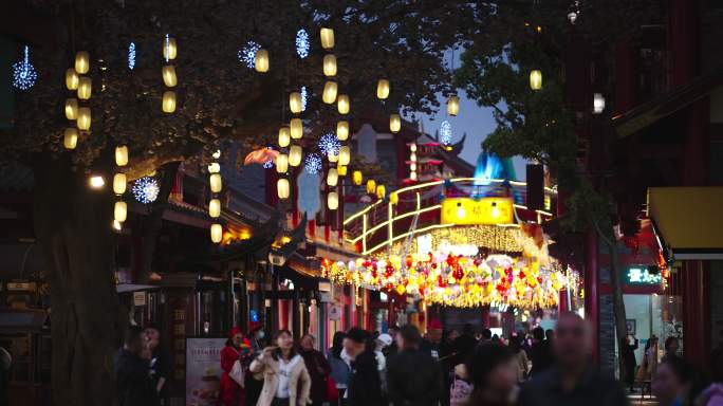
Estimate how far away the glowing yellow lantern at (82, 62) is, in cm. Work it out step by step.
Edge pixels: (82, 50), (81, 74)
Physical span ≈ 33.8 cm
Span in the image = √((82 − 81)² + (74 − 50)²) = 24 px
Focal length ≈ 1450 px
Depth = focal length × physical span ÷ span in the image = 1450 × 33.8 ÷ 24 = 2042.1 cm
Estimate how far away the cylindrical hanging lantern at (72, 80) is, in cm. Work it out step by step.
Edge pixels: (72, 68), (72, 90)
Physical span ≈ 32.1 cm
Span in the image = 90 − 68 = 22 px
Depth = focal length × physical span ÷ span in the image = 1450 × 32.1 ÷ 22 = 2115.7 cm
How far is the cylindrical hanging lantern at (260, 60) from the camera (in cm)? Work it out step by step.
Edge pixels: (261, 48), (261, 72)
Physical span ≈ 34.9 cm
Span in the image = 72 − 48 = 24 px
Depth = focal length × physical span ÷ span in the image = 1450 × 34.9 ÷ 24 = 2108.5 cm
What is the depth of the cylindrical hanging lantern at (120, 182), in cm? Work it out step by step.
Edge pixels: (120, 172), (120, 194)
Physical span ≈ 34.5 cm
Span in the image = 194 − 172 = 22 px
Depth = focal length × physical span ÷ span in the image = 1450 × 34.5 ÷ 22 = 2273.9 cm
